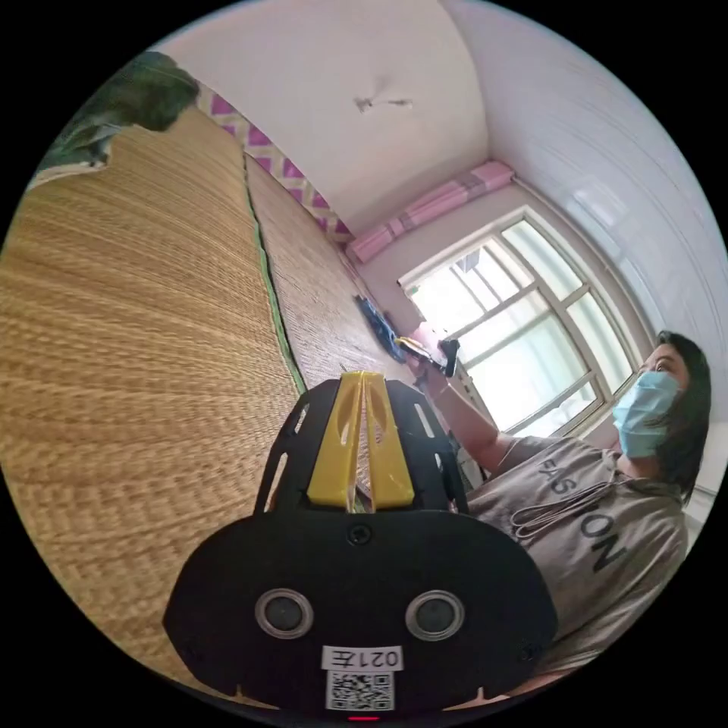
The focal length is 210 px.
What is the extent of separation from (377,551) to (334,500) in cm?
2.3

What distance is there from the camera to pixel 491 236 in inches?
105.00

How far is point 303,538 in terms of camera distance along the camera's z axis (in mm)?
45

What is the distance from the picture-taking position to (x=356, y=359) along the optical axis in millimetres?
929

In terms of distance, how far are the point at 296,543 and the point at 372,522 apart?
21mm

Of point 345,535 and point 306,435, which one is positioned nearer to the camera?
point 345,535

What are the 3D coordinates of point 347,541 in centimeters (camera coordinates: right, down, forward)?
(-0.5, 4.3, 4.5)

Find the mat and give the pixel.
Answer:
(144, 356)

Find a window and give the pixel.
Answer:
(531, 334)

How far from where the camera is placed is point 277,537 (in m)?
0.044

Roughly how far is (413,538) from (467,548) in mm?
15

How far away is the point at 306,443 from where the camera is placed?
7.9 centimetres

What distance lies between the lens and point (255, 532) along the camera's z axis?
45 mm

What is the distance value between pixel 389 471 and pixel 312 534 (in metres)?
0.034

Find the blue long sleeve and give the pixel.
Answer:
(377, 323)

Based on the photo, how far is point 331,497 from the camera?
6.2 cm

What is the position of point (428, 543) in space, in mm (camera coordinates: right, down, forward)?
(16, 45, 44)

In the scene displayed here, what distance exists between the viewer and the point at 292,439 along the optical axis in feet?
0.263

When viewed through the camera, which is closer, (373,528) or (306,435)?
(373,528)
